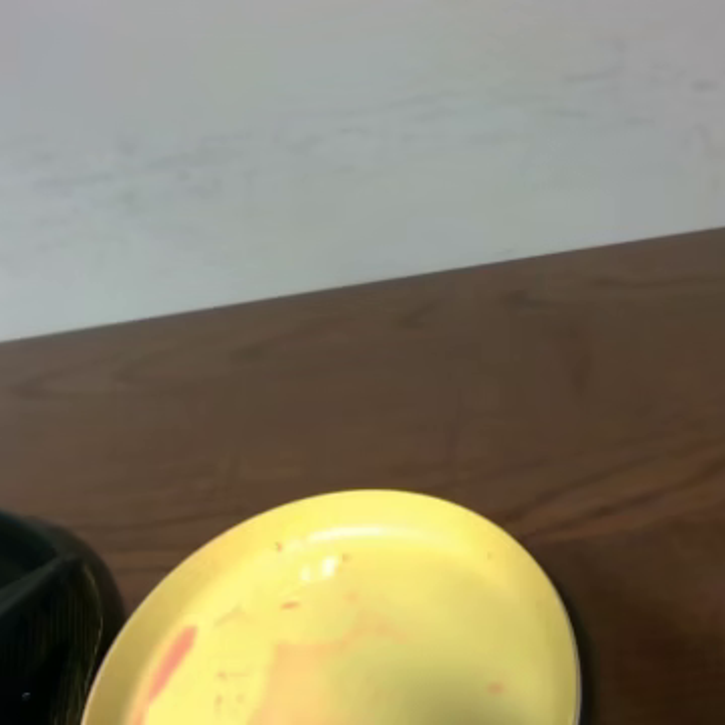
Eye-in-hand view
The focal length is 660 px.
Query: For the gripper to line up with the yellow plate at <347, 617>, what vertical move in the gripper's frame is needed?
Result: down 159 millimetres
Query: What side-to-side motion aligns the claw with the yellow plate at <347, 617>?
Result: left 25 millimetres
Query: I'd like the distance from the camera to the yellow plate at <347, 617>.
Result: 298 millimetres
